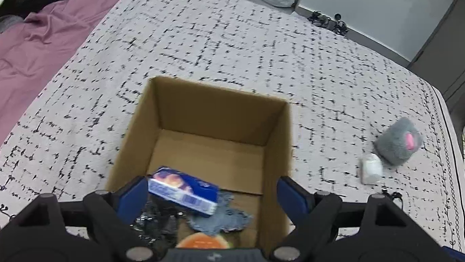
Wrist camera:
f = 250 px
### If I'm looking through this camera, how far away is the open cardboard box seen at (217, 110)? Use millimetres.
~288 millimetres.

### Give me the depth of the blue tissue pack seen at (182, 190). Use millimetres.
~238 millimetres.

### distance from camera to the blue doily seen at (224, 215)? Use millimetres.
~246 millimetres.

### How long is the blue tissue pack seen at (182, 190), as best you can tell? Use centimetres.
~7.0 centimetres.

